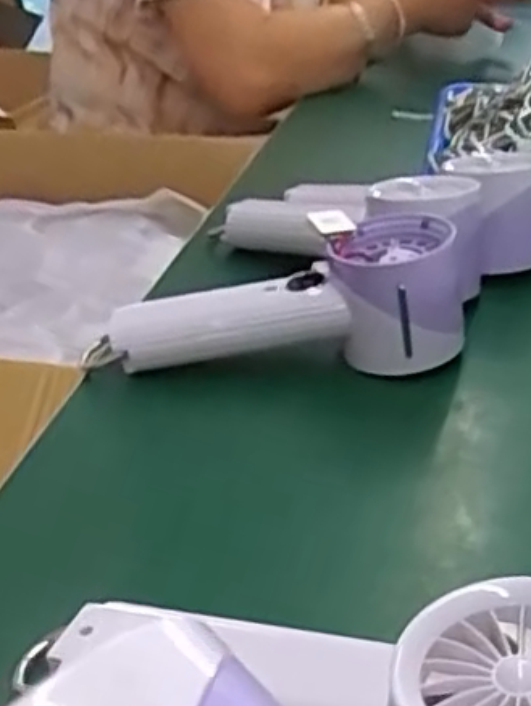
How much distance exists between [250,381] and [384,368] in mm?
70

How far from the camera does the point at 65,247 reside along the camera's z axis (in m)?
0.915

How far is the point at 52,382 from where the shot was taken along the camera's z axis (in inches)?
20.85

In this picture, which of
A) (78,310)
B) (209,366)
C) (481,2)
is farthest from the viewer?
(481,2)

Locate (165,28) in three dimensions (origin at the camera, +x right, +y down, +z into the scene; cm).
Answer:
(-10.6, -34.8, 112.6)

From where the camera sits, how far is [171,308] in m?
0.503

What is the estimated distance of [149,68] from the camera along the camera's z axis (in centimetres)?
120.1

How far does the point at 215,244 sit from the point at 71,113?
0.696 meters

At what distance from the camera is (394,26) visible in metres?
1.085

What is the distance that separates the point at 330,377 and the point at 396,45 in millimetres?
741

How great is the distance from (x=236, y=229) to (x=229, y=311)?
0.153 meters

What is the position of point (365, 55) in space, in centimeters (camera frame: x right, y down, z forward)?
(11.0, -31.2, 107.5)

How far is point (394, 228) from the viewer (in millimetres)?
494

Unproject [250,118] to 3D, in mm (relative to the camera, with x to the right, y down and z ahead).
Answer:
(-14, -265, 1160)

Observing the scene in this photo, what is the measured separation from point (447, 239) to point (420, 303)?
0.033m

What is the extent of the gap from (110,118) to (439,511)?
957 mm

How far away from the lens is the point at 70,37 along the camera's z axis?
123.0 centimetres

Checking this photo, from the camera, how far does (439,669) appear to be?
0.733 ft

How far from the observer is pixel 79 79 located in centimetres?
126.0

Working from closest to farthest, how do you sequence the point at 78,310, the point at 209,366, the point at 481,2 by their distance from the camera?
the point at 209,366 < the point at 78,310 < the point at 481,2

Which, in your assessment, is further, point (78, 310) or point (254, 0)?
point (254, 0)

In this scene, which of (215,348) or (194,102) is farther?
(194,102)
